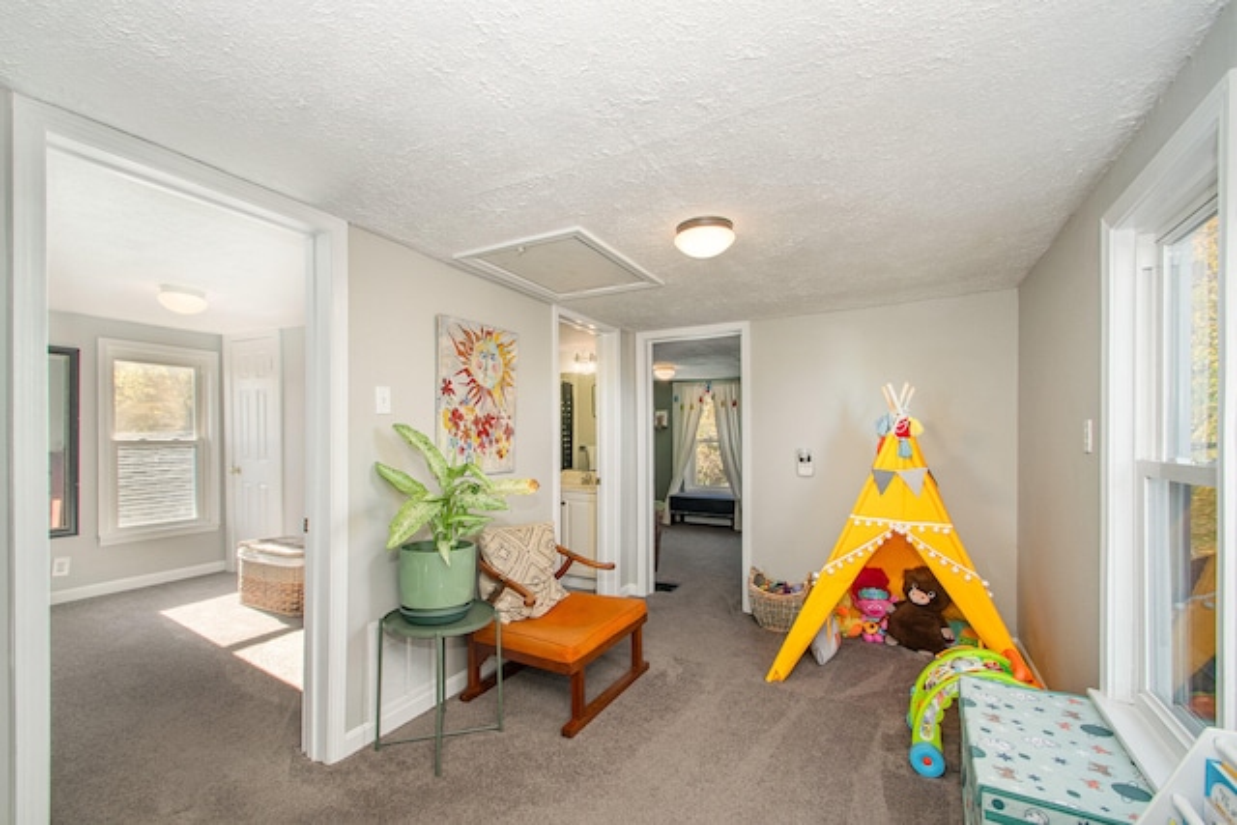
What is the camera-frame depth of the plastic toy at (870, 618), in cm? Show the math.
Edge pixels: (869, 587), (881, 643)
Actual size across the line of sight ≈ 35.6 cm
Size in pixels = √((881 - 869)² + (643 - 587)²) = 57 px
Focal length ≈ 540 px
Distance from the camera = focal length · actual size / size in pixels = 540 · 35.6 / 57 = 337.3 cm
